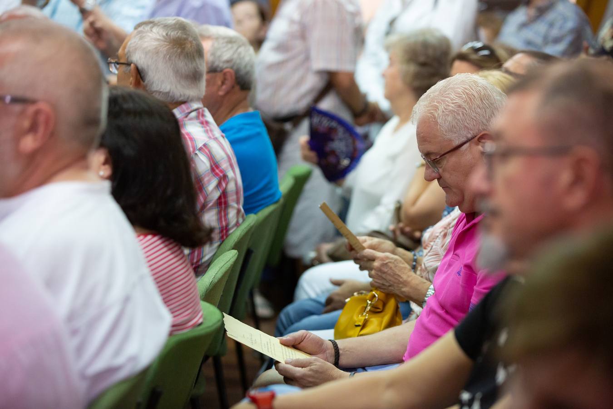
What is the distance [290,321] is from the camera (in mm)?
2678

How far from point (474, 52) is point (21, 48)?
2.31m

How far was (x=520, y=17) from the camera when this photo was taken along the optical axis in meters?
4.45

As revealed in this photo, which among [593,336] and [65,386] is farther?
[65,386]

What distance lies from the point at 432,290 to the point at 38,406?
4.21 ft

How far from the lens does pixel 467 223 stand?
1.79 metres

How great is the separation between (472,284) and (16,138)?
1.12 metres

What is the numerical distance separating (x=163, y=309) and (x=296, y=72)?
303 cm

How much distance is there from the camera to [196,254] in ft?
6.88

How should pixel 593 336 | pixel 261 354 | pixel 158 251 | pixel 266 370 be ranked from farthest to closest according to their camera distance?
1. pixel 261 354
2. pixel 266 370
3. pixel 158 251
4. pixel 593 336

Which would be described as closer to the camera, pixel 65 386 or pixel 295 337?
pixel 65 386

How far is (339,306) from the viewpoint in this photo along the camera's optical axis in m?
2.56

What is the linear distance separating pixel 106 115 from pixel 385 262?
3.70 feet

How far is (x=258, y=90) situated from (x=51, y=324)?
3.28 metres

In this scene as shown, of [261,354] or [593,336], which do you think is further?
[261,354]

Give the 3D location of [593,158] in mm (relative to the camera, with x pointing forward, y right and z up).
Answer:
(920, 408, 65)

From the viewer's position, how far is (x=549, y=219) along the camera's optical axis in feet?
3.10

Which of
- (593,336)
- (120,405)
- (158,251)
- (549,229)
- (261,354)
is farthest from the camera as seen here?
(261,354)

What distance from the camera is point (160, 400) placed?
139cm

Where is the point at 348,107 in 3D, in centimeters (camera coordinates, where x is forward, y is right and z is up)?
(415, 27, 62)

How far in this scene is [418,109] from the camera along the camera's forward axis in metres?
1.88

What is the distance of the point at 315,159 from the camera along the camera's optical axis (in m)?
3.56

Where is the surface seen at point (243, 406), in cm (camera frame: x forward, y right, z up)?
(121, -12, -38)
